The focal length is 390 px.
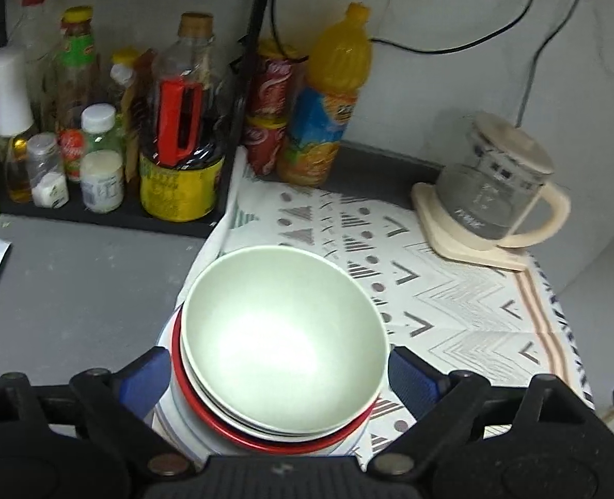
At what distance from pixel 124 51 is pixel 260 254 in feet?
0.967

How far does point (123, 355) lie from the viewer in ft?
1.126

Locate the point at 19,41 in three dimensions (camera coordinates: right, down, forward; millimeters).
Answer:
(-364, -276, 338)

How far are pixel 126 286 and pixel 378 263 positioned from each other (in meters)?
0.329

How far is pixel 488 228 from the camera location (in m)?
0.542

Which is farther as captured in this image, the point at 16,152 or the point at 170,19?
the point at 170,19

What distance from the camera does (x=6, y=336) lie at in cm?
30.6

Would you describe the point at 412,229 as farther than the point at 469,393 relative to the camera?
Yes

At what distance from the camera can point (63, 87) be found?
1.148ft

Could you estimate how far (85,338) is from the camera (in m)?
0.341

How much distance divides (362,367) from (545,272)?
3.313 feet

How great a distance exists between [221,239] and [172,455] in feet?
1.266

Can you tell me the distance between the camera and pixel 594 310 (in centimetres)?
98.1

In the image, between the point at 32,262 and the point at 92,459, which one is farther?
the point at 32,262

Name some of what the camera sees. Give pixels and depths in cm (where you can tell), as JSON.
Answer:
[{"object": "red-rimmed plate", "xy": [202, 405], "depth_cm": 23.5}, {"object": "pale green bowl", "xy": [286, 334]}]

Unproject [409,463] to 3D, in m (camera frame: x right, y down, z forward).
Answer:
(0.019, 0.038, 0.060)

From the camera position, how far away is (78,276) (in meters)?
0.383

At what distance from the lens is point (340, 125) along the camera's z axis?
511mm
